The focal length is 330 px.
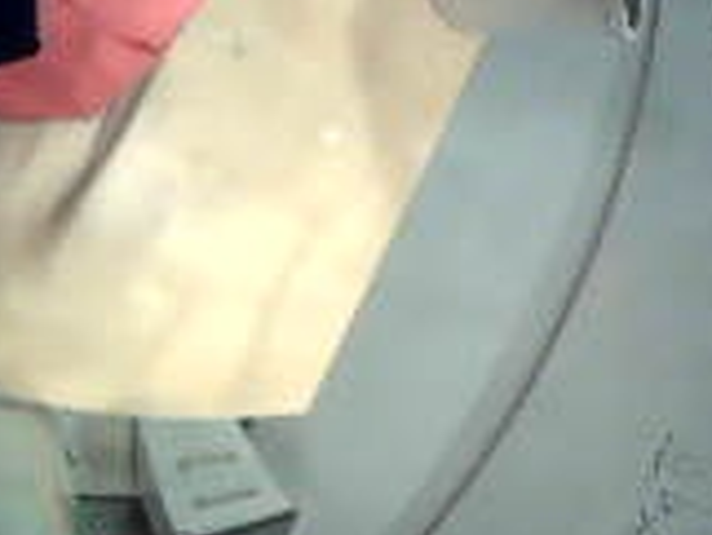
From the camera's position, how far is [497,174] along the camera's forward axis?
2.530ft

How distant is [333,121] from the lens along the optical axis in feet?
0.972

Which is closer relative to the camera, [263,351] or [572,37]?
[263,351]

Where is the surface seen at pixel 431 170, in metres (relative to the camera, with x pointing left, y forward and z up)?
(-0.214, 0.900, 0.275)

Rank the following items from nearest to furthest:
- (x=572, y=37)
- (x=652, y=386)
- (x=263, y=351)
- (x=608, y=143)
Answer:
(x=263, y=351)
(x=652, y=386)
(x=608, y=143)
(x=572, y=37)

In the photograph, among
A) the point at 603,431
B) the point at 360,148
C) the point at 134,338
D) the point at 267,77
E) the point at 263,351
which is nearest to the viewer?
the point at 267,77

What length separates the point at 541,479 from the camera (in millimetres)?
607

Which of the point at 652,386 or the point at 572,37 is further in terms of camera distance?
the point at 572,37

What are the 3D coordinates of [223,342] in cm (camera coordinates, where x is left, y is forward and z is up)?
(13.3, 32.7, -7.8)

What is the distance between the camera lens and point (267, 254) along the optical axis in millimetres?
317

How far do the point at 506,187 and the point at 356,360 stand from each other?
25.12 inches

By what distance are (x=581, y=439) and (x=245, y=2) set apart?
88.1 centimetres

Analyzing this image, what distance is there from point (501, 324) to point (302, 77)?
67.9 cm

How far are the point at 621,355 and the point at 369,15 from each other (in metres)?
0.738

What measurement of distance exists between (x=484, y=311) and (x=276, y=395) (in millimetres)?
537

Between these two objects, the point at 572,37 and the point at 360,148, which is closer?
the point at 360,148

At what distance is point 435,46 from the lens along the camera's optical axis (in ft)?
1.071

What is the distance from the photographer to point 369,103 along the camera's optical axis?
12.23 inches

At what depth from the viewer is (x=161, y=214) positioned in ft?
0.791

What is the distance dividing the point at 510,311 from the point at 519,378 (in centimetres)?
15.3

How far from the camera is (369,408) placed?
92.6cm

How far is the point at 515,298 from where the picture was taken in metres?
0.715

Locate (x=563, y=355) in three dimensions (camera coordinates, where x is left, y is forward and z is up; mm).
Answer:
(-431, 620, -202)
